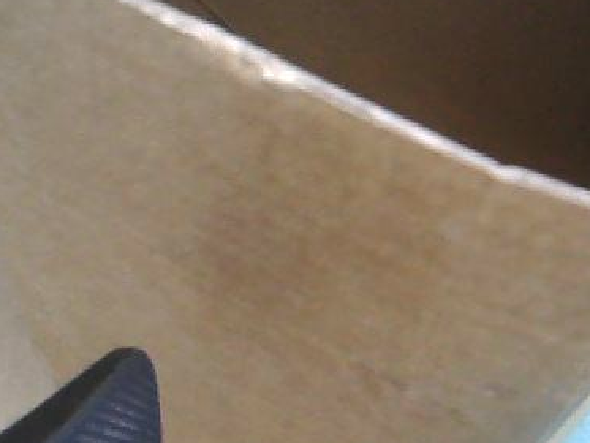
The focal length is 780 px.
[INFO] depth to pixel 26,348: 0.285 metres.
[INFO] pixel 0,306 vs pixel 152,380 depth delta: 0.170 metres.
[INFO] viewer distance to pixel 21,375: 0.281 metres.
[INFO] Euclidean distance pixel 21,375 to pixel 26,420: 0.193 metres.
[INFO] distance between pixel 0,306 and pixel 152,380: 0.189 metres.
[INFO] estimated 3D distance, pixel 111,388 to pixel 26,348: 0.192 metres.
